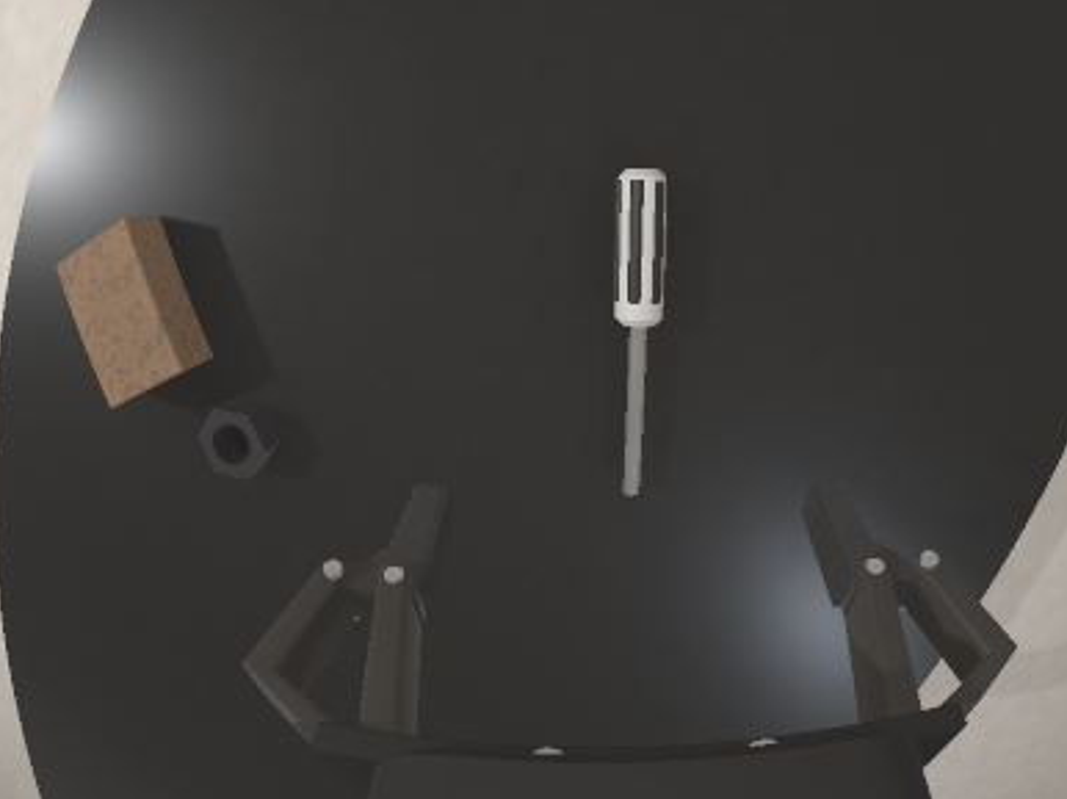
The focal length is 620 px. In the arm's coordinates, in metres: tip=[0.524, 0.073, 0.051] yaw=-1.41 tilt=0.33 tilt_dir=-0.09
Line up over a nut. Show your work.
Nut: pixel (228, 449)
Going straight down, the gripper lands at: (595, 388)
Gap right in the picture ≈ -0.175 m
Gap up in the picture ≈ -0.027 m
Picture right, in the arm's axes = (cos(yaw), sin(yaw)) = (cos(-1.41), sin(-1.41)) = (0.160, -0.987)
Picture up, in the arm's axes = (-sin(yaw), cos(yaw)) = (0.987, 0.160)
Move = gap right × picture right + gap up × picture up = -0.175 × (0.160, -0.987) + (-0.027) × (0.987, 0.160) = (-0.055, 0.168) m
Goal = tip + move = (0.524, 0.073) + (-0.055, 0.168) = (0.469, 0.241) m
Length of the move = √((-0.055)² + 0.168²) = 0.177 m
Lined up already (within 0.02 m)? 0.177 ≥ 0.02, so no
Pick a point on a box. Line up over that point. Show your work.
Box: pixel (134, 308)
Going straight down, the gripper lands at: (595, 388)
Gap right in the picture ≈ -0.204 m
Gap up in the picture ≈ 0.044 m
Picture right, in the arm's axes = (cos(yaw), sin(yaw)) = (cos(-1.41), sin(-1.41)) = (0.160, -0.987)
Picture up, in the arm's axes = (-sin(yaw), cos(yaw)) = (0.987, 0.160)
Move = gap right × picture right + gap up × picture up = -0.204 × (0.160, -0.987) + 0.044 × (0.987, 0.160) = (0.011, 0.208) m
Goal = tip + move = (0.524, 0.073) + (0.011, 0.208) = (0.535, 0.281) m
Length of the move = √(0.011² + 0.208²) = 0.208 m
Lined up already (within 0.02 m)? 0.208 ≥ 0.02, so no
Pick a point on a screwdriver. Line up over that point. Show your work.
Screwdriver: pixel (639, 288)
Going straight down, the gripper lands at: (595, 388)
Gap right in the picture ≈ 0.017 m
Gap up in the picture ≈ 0.046 m
Picture right, in the arm's axes = (cos(yaw), sin(yaw)) = (cos(-1.41), sin(-1.41)) = (0.160, -0.987)
Picture up, in the arm's axes = (-sin(yaw), cos(yaw)) = (0.987, 0.160)
Move = gap right × picture right + gap up × picture up = 0.017 × (0.160, -0.987) + 0.046 × (0.987, 0.160) = (0.048, -0.009) m
Goal = tip + move = (0.524, 0.073) + (0.048, -0.009) = (0.572, 0.064) m
Length of the move = √(0.048² + (-0.009)²) = 0.049 m
Lined up already (within 0.02 m)? 0.049 ≥ 0.02, so no
